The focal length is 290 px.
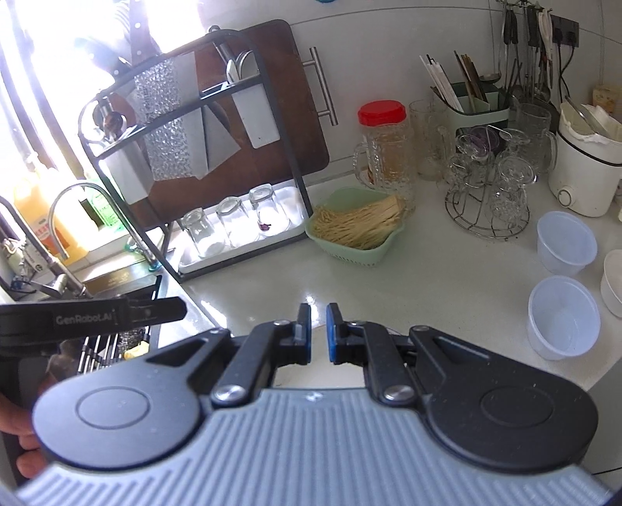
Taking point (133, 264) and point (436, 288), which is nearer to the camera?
point (436, 288)

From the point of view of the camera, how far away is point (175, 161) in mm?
390

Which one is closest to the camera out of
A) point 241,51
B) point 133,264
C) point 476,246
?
point 241,51

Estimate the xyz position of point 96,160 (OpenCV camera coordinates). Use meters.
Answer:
(-0.325, -0.117, 0.326)

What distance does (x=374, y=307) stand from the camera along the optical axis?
0.392 meters

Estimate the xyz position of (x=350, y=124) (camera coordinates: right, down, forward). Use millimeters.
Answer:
(73, -231, 542)

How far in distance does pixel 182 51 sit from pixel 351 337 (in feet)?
1.258

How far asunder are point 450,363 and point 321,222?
0.407 metres

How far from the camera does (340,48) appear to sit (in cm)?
45.2

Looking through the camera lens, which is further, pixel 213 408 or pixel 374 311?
pixel 374 311

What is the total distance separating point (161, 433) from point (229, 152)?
0.427 metres

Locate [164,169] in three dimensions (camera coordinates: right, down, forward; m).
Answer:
(-0.232, -0.109, 0.392)

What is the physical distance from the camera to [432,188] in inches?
21.52

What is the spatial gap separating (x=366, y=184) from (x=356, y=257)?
158 millimetres

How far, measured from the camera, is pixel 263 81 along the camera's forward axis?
13.26 inches

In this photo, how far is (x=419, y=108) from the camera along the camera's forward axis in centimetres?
51.0

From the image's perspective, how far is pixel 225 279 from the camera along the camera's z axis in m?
0.500

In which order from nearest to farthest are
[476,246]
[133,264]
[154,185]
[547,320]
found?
1. [547,320]
2. [476,246]
3. [154,185]
4. [133,264]

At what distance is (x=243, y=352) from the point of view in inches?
2.89

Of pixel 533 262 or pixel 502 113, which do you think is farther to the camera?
pixel 502 113

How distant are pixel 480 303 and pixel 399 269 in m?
0.137

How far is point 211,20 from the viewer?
0.384 m

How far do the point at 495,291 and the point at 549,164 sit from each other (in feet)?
1.098
